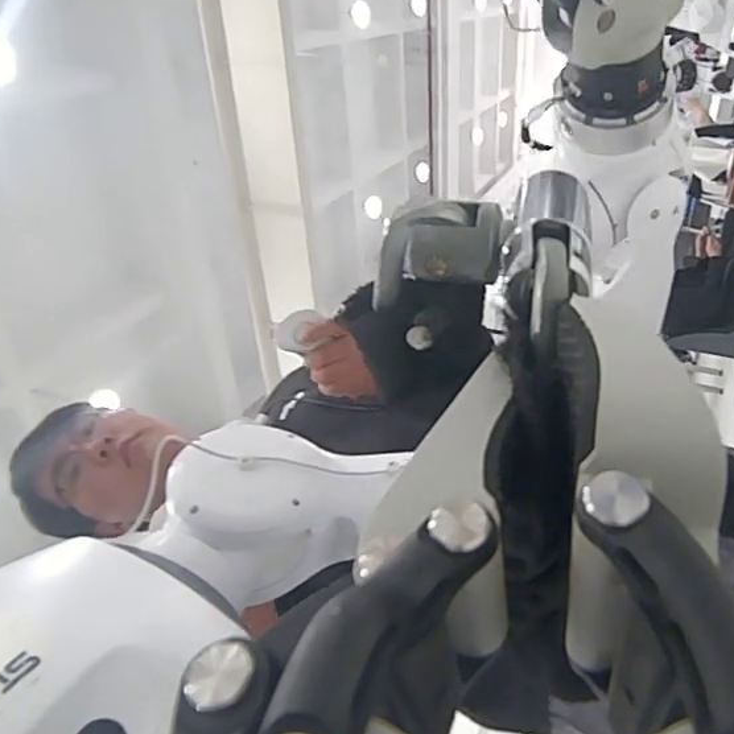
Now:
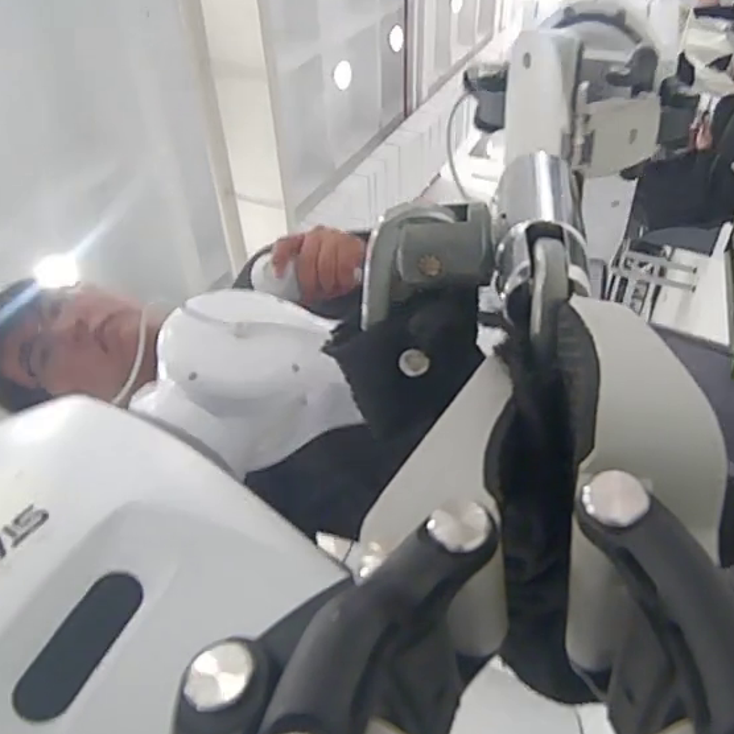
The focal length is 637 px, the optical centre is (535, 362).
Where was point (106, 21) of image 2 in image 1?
[155, 171]
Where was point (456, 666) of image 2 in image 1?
on the gripper
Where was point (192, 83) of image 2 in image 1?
[232, 223]
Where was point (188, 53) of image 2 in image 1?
[229, 196]
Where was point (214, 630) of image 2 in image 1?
out of view
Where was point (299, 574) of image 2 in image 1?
hidden
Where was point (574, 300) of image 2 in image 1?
on the gripper
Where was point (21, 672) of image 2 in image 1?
out of view
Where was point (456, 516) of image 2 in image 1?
on the gripper
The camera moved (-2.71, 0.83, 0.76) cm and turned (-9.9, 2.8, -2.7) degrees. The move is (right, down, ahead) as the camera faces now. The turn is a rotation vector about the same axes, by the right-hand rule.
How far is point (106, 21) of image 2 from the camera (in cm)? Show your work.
In image 1: (155, 171)
Lens distortion: too large to triangulate
Estimated depth ≈ 407.0 cm
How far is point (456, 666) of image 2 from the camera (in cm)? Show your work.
In image 1: it moves with the camera, so can't triangulate
Estimated depth ≈ 8.4 cm
